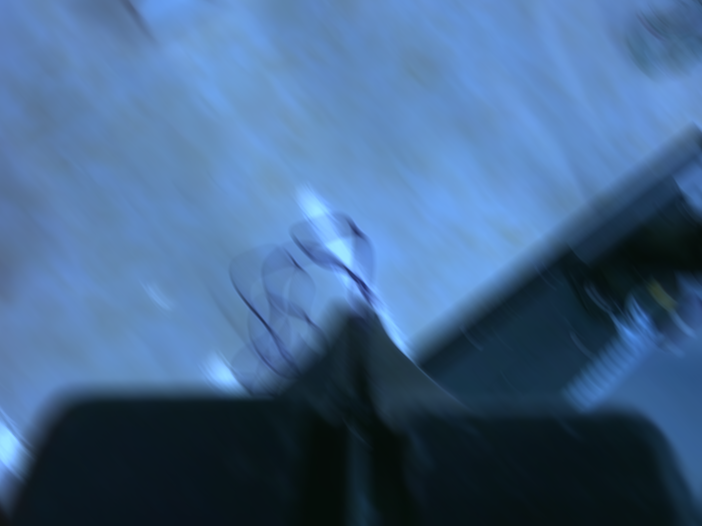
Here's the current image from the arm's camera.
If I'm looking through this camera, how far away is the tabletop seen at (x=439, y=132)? Around 373 millimeters
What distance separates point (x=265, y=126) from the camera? Around 316 millimeters
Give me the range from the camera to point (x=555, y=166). Around 424 millimeters
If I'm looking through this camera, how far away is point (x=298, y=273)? Around 321 millimeters
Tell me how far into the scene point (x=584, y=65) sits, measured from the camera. Around 446 millimeters
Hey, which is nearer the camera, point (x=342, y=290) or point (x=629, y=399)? Point (x=342, y=290)
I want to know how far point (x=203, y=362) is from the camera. Around 293 millimeters
